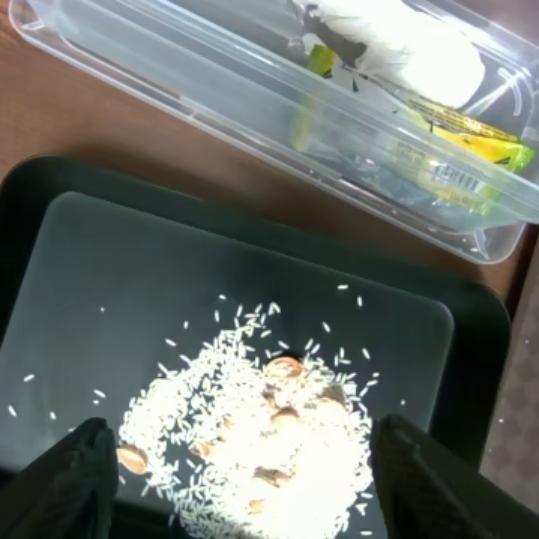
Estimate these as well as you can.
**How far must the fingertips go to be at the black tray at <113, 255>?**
20.2 cm.

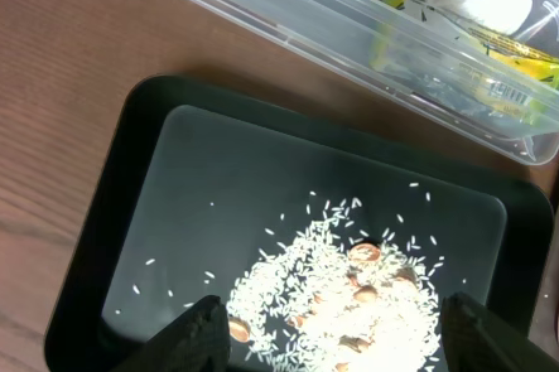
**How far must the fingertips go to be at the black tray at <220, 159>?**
20.3 cm.

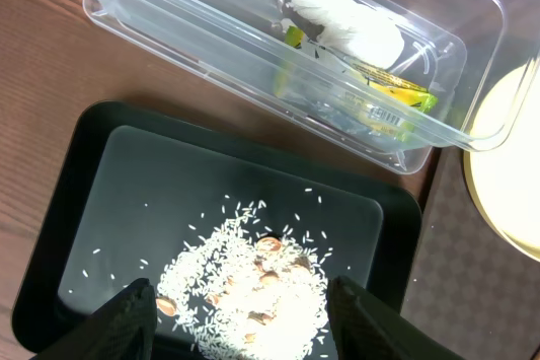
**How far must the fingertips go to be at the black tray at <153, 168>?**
20.1 cm.

